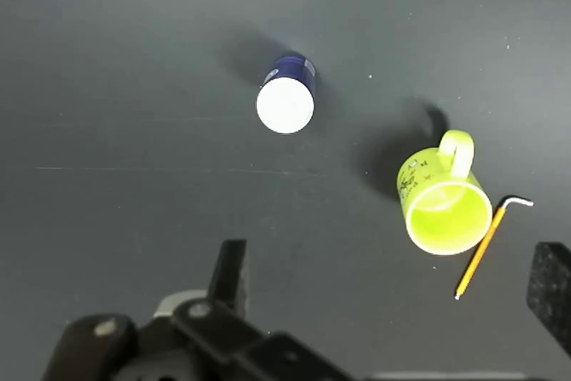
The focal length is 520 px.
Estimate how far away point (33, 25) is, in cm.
56.8
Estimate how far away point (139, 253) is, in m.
0.701
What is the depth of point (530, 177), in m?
0.619
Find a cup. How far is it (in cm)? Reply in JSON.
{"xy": [445, 201], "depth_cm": 60.7}
